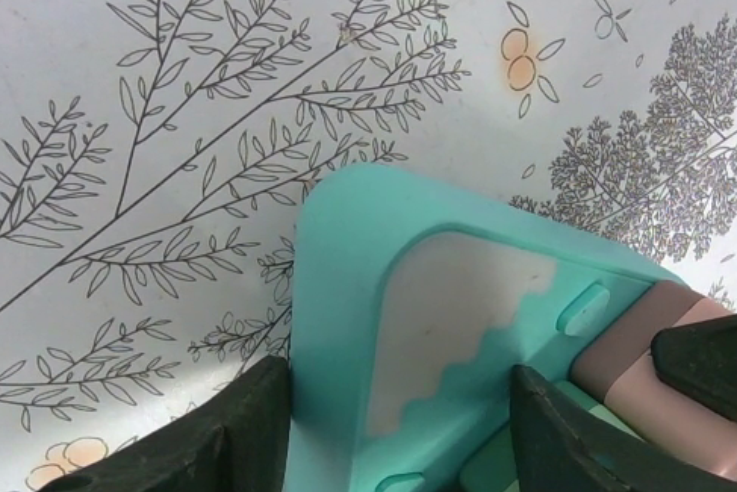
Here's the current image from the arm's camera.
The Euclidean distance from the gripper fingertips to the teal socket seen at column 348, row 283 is 45 millimetres.
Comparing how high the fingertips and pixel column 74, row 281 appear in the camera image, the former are lower.
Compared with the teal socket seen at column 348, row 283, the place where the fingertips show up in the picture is lower.
